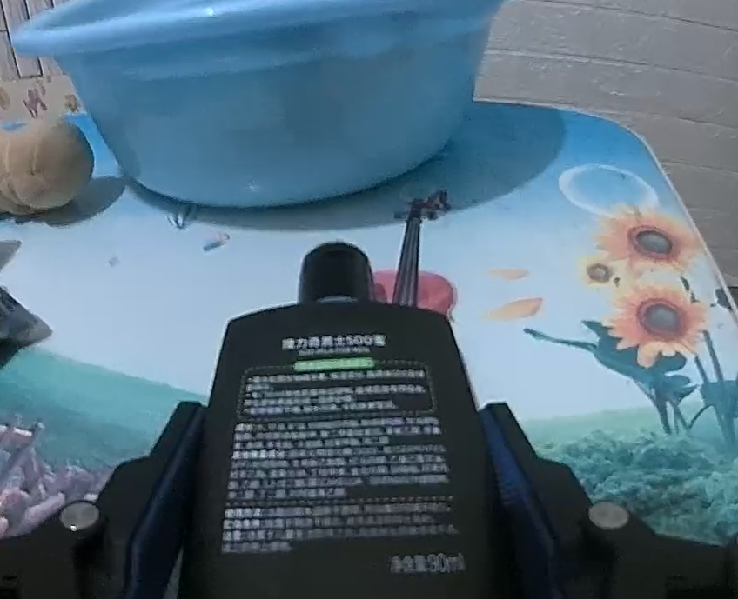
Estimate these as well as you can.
The black flat bottle at (342, 468) is at a depth of 3.8 in.
The range from the camera to the spot at (195, 107) is 6.7 in.
The camera sees the spot at (583, 249) at a depth of 7.6 in.
The range from the camera to the spot at (521, 61) is 26.6 in.
The range from the camera to the spot at (198, 89) is 6.4 in.
In the real scene, the spot at (583, 249) and the black flat bottle at (342, 468) are separated by 5.6 in, point to point.
